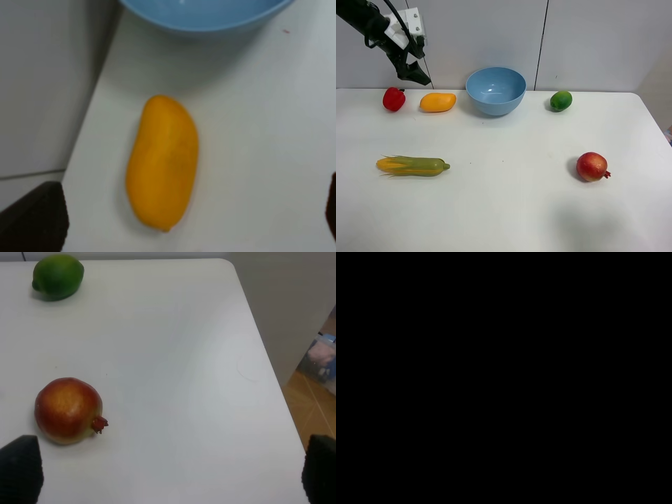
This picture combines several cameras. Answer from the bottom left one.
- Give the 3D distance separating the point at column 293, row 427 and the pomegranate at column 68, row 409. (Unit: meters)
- ~0.26 meters
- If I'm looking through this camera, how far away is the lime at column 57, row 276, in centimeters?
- ~50 centimeters
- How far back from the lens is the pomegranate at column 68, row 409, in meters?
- ~0.34 meters
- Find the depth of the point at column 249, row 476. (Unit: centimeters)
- ~35 centimeters
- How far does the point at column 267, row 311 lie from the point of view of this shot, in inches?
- ~31 inches
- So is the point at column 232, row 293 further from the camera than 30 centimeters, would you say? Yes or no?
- Yes
